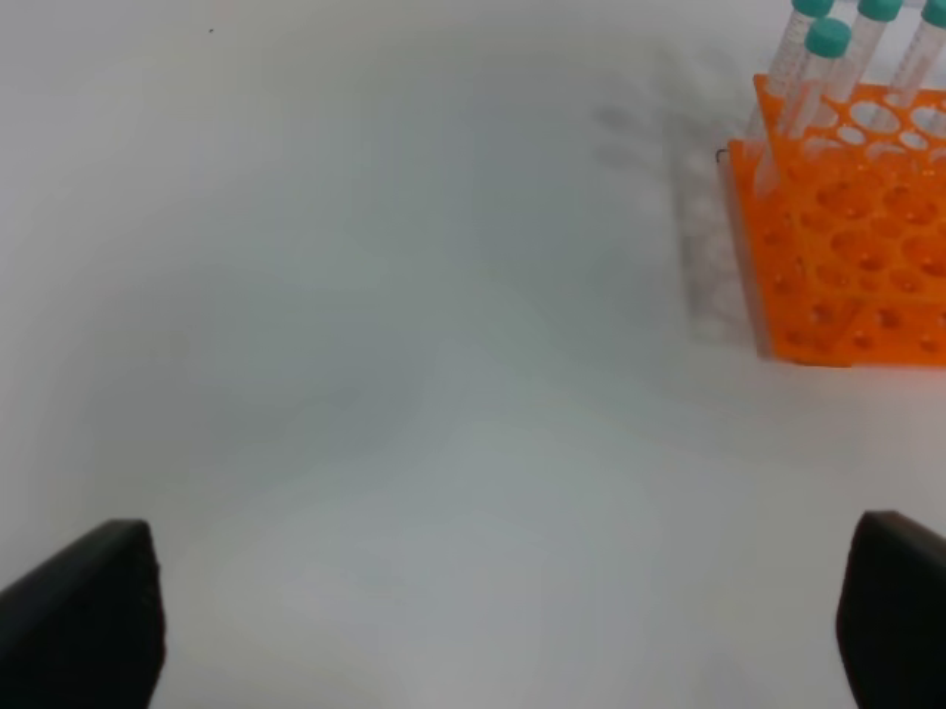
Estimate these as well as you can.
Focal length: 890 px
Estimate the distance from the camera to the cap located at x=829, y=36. 46.1cm
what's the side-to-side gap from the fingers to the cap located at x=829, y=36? Right 17.7cm
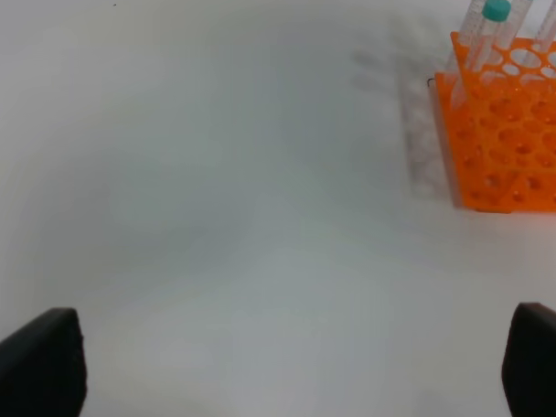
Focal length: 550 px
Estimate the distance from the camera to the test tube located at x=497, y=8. 46.2cm
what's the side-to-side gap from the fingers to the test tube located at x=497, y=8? Right 17.7cm
